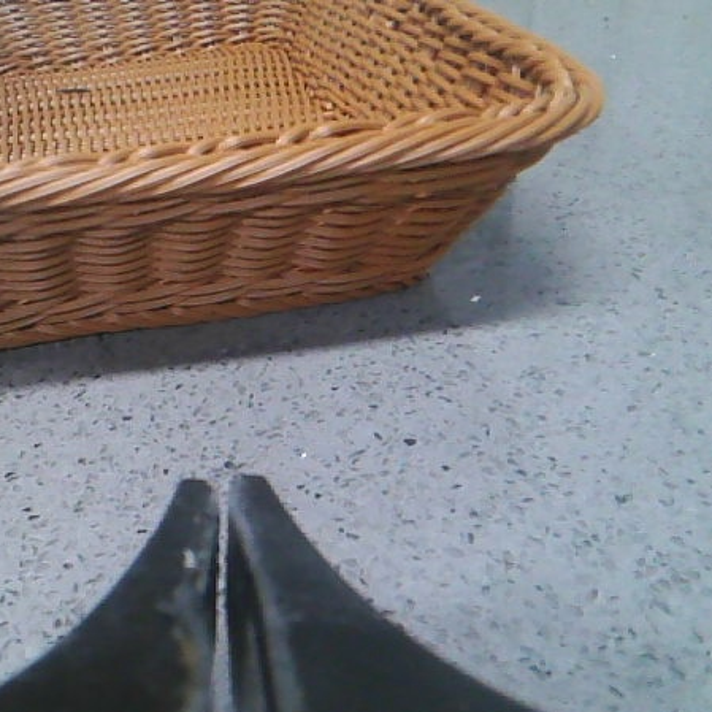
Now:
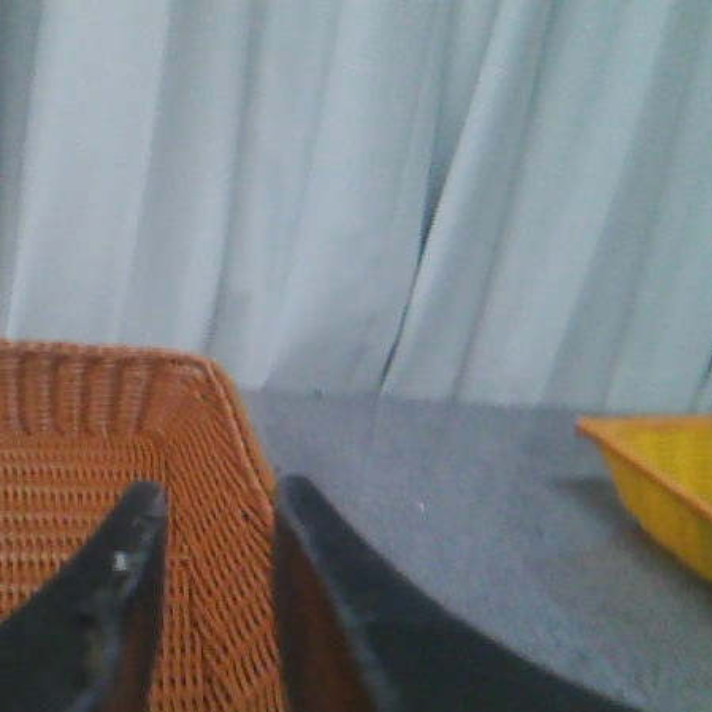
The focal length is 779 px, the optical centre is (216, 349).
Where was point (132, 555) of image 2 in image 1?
on the gripper
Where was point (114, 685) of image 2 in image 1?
on the gripper
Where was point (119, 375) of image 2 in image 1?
out of view
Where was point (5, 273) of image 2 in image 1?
out of view
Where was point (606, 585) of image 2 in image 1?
out of view
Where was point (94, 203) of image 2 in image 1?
out of view
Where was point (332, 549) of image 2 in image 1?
on the gripper
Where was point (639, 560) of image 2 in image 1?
out of view
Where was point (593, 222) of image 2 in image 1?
out of view
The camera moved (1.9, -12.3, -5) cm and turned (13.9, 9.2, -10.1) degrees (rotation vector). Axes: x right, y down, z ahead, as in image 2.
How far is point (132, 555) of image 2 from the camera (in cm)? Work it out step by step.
In image 1: it moves with the camera, so can't triangulate
Depth by eye ≈ 8.3 cm
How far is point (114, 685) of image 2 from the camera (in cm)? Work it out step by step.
In image 1: it moves with the camera, so can't triangulate
Depth by eye ≈ 5.8 cm
